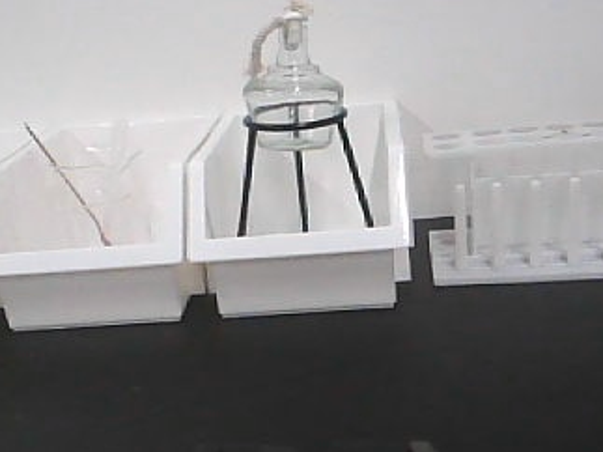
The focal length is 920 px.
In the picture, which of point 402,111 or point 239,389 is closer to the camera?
point 239,389

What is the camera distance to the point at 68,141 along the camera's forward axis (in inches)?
33.11

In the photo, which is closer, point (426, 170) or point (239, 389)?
point (239, 389)

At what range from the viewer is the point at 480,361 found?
58.1 centimetres

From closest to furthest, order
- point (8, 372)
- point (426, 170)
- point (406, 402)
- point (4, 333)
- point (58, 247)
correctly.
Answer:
1. point (406, 402)
2. point (8, 372)
3. point (4, 333)
4. point (58, 247)
5. point (426, 170)

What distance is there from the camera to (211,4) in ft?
2.70

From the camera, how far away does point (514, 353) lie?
58.5 centimetres

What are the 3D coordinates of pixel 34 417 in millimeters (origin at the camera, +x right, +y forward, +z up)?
(-163, 563, -118)

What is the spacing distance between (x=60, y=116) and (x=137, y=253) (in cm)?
26.6

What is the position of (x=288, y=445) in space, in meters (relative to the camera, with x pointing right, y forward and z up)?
(-0.007, 0.504, -0.122)

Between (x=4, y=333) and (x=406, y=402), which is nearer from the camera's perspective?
(x=406, y=402)

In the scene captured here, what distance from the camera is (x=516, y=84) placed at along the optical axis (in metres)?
0.83

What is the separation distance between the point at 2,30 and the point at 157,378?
1.328ft

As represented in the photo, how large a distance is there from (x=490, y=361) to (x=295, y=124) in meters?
0.24

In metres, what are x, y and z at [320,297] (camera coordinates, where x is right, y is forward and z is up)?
(0.014, 0.671, -0.053)

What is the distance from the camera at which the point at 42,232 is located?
755 mm

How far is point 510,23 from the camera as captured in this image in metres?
0.81

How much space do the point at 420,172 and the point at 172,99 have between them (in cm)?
23.9

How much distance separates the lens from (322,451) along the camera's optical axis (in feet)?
1.62

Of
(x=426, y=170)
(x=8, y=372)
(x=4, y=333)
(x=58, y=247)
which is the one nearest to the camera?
(x=8, y=372)

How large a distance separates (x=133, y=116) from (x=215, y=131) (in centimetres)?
11.8

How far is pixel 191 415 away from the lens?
0.55 meters

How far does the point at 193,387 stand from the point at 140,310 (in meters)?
0.12
